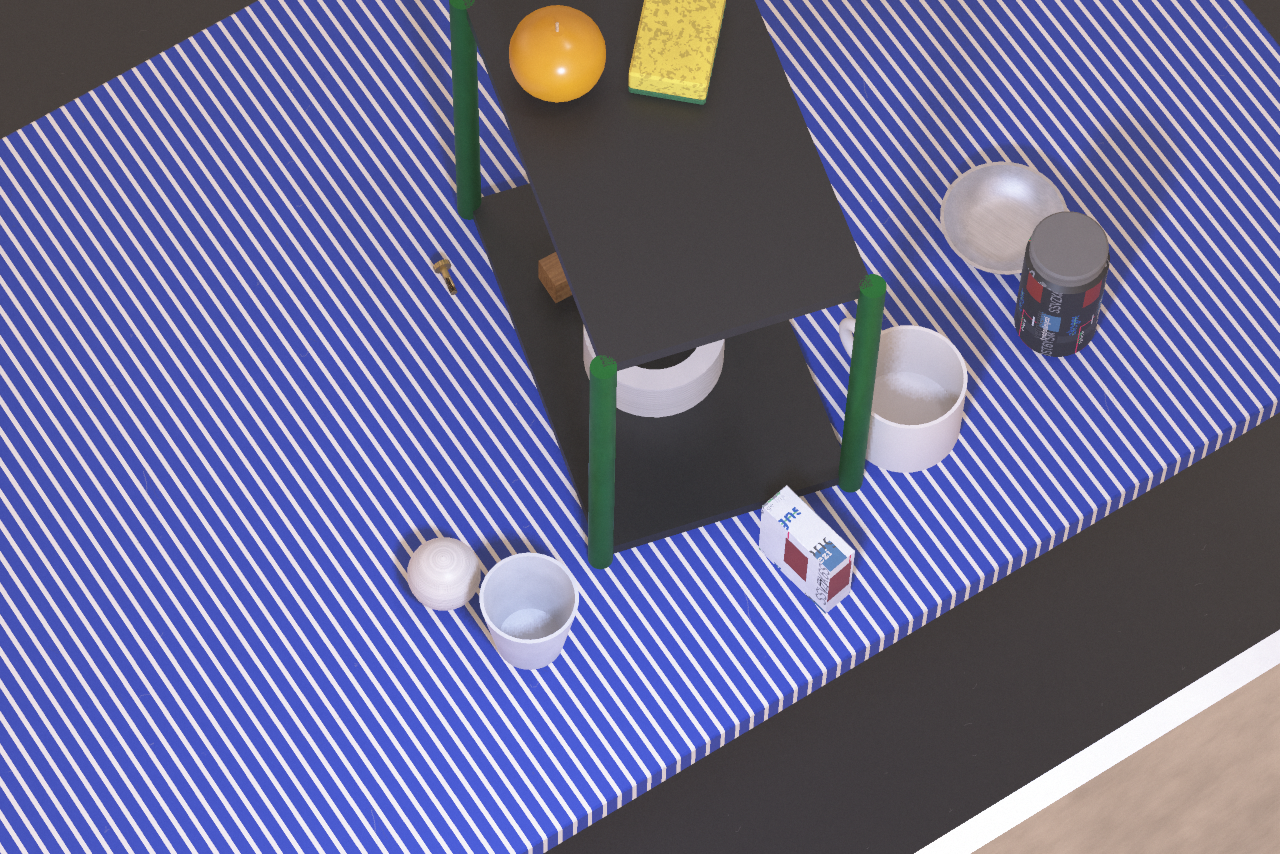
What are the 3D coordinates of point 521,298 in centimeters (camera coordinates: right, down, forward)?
(-9.4, -10.2, 400.6)

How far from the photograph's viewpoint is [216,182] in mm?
4065

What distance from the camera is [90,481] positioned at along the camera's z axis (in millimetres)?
3944

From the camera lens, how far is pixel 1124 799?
11.346ft

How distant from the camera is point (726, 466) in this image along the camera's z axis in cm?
394.3

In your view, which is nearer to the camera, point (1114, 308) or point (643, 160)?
point (643, 160)

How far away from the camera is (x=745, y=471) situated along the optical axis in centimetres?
394.1

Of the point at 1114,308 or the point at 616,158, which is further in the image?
the point at 1114,308

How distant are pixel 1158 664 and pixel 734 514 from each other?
96.4 cm

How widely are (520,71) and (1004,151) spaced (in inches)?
21.88

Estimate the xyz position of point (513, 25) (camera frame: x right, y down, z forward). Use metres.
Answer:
(-0.094, -0.300, 3.755)

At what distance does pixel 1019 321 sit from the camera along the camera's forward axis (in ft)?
13.088

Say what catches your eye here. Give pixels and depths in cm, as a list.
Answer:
- bolt [443, 270]: 402.1 cm
- bowl [997, 214]: 405.7 cm

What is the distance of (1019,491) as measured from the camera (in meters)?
3.951

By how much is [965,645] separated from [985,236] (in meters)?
0.830

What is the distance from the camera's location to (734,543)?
392.8 cm

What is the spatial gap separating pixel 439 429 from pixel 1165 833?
71.4 cm

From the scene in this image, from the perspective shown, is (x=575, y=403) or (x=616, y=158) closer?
(x=616, y=158)
